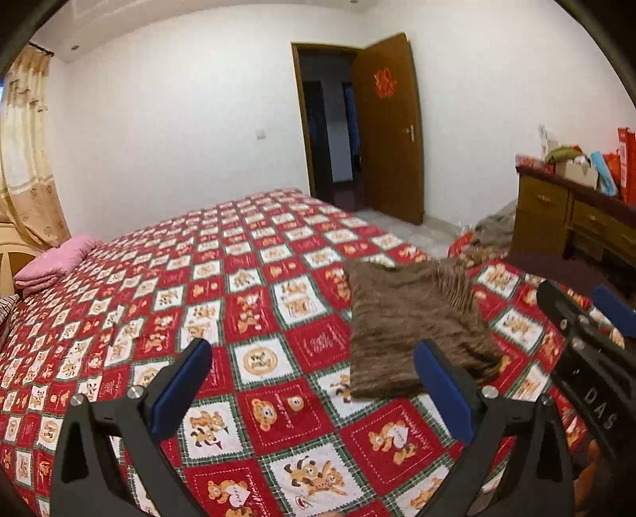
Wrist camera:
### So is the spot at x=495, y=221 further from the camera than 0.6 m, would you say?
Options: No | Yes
Yes

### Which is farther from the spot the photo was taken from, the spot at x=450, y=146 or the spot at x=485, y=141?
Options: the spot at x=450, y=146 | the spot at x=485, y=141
the spot at x=450, y=146

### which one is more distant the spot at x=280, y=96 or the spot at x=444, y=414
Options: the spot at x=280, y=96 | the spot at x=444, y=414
the spot at x=280, y=96

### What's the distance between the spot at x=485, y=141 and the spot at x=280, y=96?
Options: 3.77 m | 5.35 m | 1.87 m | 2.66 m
1.87 m

